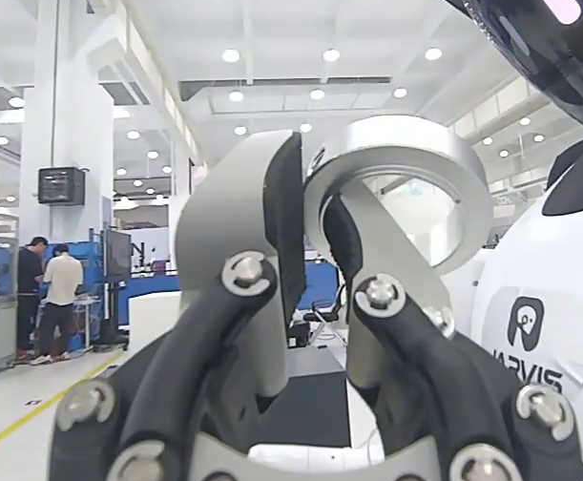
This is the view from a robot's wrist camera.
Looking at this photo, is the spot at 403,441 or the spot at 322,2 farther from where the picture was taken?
the spot at 322,2

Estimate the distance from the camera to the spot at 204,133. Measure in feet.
27.0 feet

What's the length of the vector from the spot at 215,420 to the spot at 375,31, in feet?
22.6 feet

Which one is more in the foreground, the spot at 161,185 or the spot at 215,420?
the spot at 215,420

